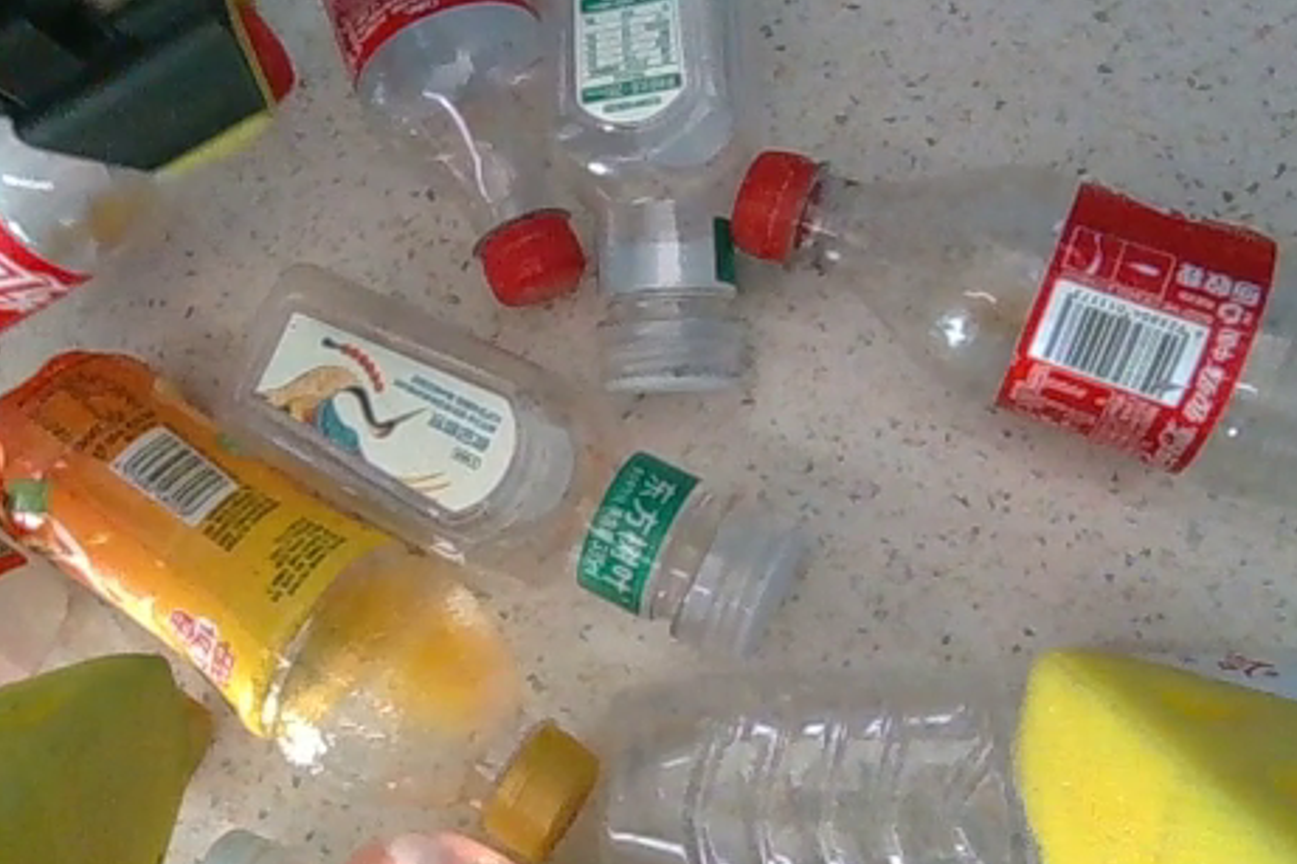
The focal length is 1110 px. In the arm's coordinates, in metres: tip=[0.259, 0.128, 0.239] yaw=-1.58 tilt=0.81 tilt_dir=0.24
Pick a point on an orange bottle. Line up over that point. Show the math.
Orange bottle: pixel (212, 555)
Spot straight below the gripper: (802, 671)
Gap right in the image ≈ -0.149 m
Gap up in the image ≈ 0.031 m
Image right, in the arm's axes = (cos(yaw), sin(yaw)) = (cos(-1.58), sin(-1.58)) = (-0.009, -1.000)
Image up, in the arm's axes = (-sin(yaw), cos(yaw)) = (1.000, -0.009)
Move = gap right · image right + gap up · image up = -0.149 · (-0.009, -1.000) + 0.031 · (1.000, -0.009) = (0.032, 0.149) m
Goal = tip + move = (0.259, 0.128) + (0.032, 0.149) = (0.291, 0.277) m
Distance to move = √(0.032² + 0.149²) = 0.152 m
Lined up before the move (within 0.02 m)? 0.152 ≥ 0.02, so no
